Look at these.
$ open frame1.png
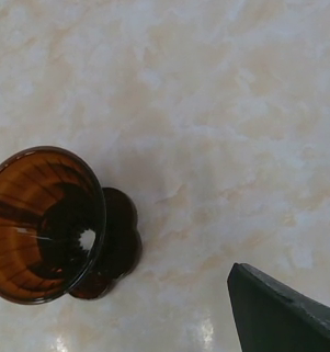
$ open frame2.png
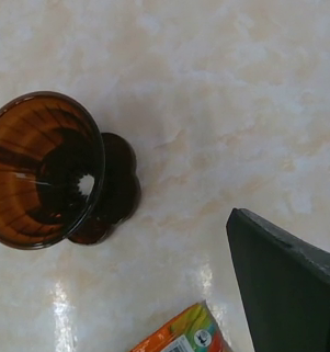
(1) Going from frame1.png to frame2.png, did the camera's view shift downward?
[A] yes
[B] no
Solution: A
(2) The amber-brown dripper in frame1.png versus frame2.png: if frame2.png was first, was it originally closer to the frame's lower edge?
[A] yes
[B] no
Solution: B
